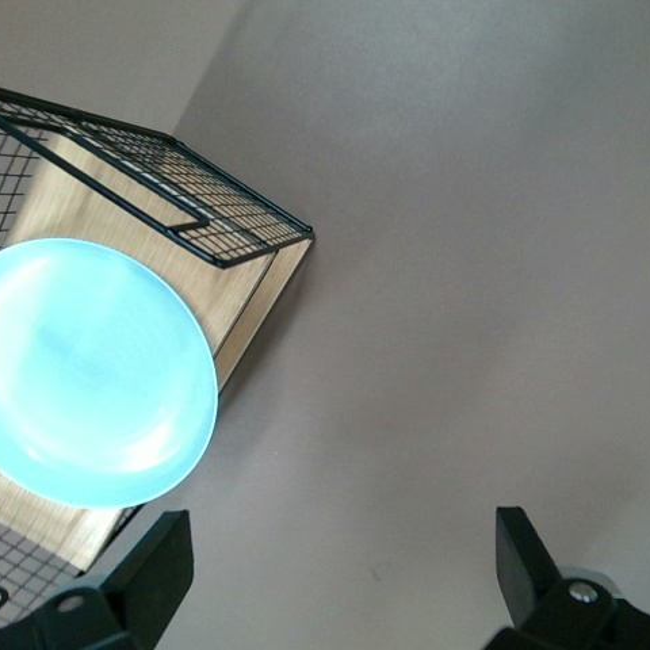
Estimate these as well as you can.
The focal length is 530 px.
Report the horizontal and vertical correction that brings the gripper in line with the plate seen at <79, 371>. In millimeters, please.
184 mm to the left; 10 mm up
